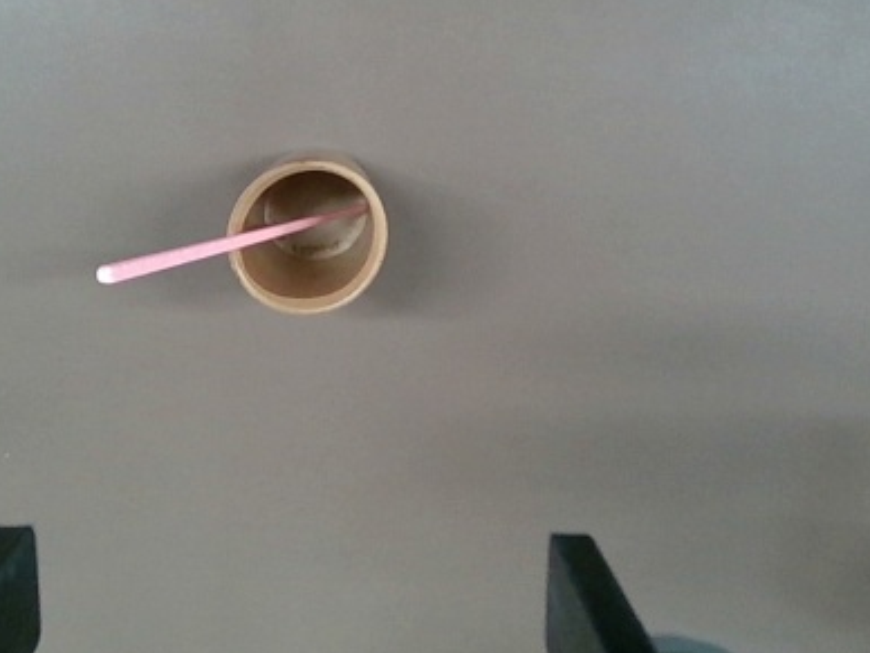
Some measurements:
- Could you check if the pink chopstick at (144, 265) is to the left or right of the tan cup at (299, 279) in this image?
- Left
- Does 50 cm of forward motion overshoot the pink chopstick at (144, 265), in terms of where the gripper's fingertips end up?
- Yes
